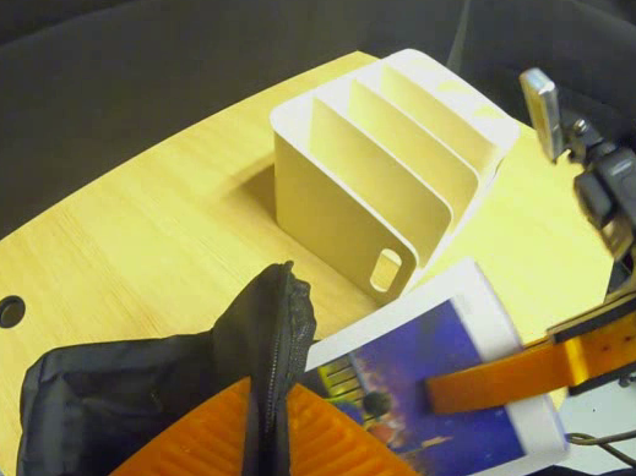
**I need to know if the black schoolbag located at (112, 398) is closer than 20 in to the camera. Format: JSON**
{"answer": true}

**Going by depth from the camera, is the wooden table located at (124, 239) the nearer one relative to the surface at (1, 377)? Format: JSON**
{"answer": false}

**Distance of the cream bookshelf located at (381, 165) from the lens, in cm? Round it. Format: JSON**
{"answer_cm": 45}

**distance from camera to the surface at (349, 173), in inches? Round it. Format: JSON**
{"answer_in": 19}

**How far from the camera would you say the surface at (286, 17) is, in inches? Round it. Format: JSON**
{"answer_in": 24}

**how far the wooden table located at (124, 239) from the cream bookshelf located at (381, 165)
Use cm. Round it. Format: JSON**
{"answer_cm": 37}

